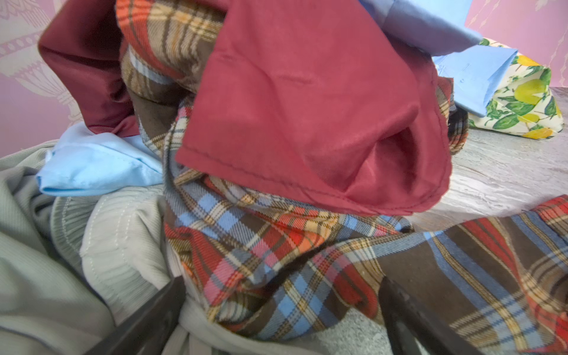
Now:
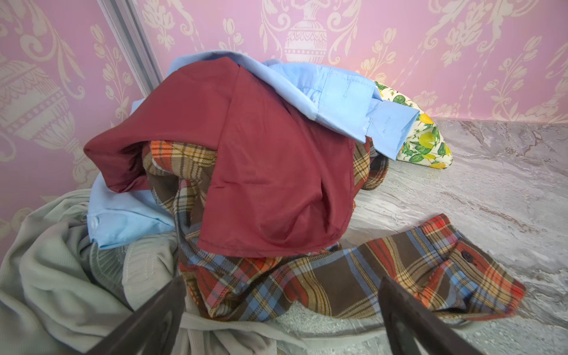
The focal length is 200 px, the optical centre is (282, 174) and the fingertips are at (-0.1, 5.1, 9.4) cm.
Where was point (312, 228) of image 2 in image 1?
[386, 184]
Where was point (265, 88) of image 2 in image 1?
out of view
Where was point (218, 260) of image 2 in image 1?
[225, 222]
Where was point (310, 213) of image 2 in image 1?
[377, 164]
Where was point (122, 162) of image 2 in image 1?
[100, 83]
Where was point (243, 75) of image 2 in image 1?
out of view
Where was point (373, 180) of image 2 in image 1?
[449, 145]
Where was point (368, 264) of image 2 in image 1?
[469, 257]
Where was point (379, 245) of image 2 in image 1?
[485, 228]
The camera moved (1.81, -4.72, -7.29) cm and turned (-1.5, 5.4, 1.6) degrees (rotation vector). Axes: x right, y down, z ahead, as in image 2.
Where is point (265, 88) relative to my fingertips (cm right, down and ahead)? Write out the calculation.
Match in image 1: out of view, so can't triangulate
Depth by eye ~ 19.3 cm
Right of the camera ~ -1.6 cm
Down from the camera ~ -7.7 cm
Offset = (right, down, depth) - fingertips = (-1.6, -7.7, 19.3) - (-0.1, 5.1, 9.4) = (-1.5, -12.8, 9.9) cm
Would the fingertips close on that exact spot? no
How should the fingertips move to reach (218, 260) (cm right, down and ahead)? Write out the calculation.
Match in image 1: (225, 222)
Lens distortion: small, but non-square pixels can throw off triangulation
Depth by eye ~ 16.8 cm
Right of the camera ~ -5.4 cm
Down from the camera ~ 6.8 cm
Offset = (right, down, depth) - fingertips = (-5.4, 6.8, 16.8) - (-0.1, 5.1, 9.4) = (-5.3, 1.7, 7.4) cm
Would the fingertips close on that exact spot? no
